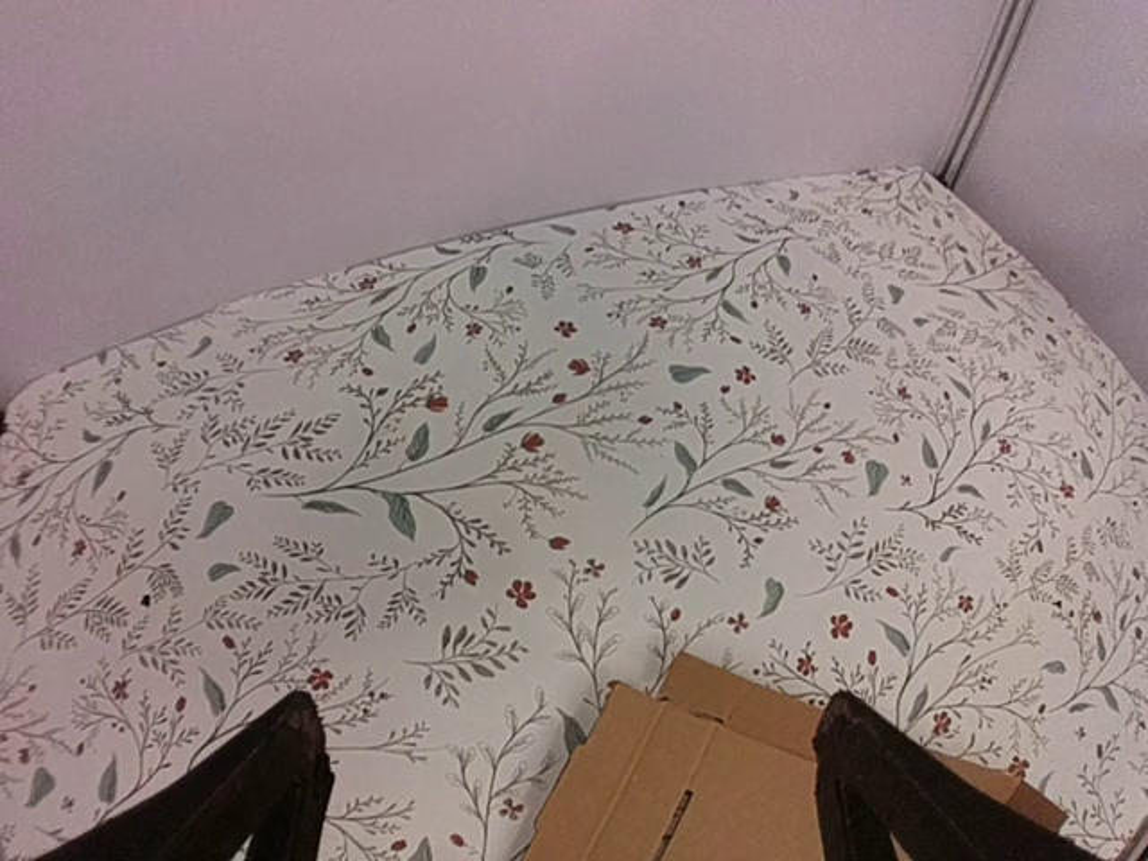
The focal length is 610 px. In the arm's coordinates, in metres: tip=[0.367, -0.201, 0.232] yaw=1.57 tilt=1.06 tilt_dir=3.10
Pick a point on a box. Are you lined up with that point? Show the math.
Box: pixel (704, 770)
Where the gripper would land if it went straight down: (542, 784)
Offset right in the image ≈ 0.083 m
Offset up in the image ≈ 0.004 m
Image right, in the arm's axes = (cos(yaw), sin(yaw)) = (cos(1.57), sin(1.57)) = (0.001, 1.000)
Image up, in the arm's axes = (-sin(yaw), cos(yaw)) = (-1.000, 0.001)
Move = offset right * image right + offset up * image up = 0.083 * (0.001, 1.000) + 0.004 * (-1.000, 0.001) = (-0.004, 0.083) m
Goal = tip + move = (0.367, -0.201) + (-0.004, 0.083) = (0.363, -0.118) m
Length of the move = sqrt((-0.004)^2 + 0.083^2) = 0.083 m
Lined up (within 0.02 m)? 0.083 >= 0.02, so no
